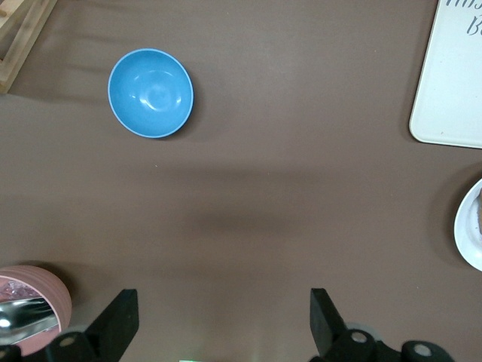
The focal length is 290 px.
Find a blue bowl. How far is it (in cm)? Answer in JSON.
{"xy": [151, 92], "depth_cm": 48.9}
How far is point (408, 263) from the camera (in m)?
0.574
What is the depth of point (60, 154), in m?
0.529
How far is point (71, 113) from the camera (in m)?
0.510
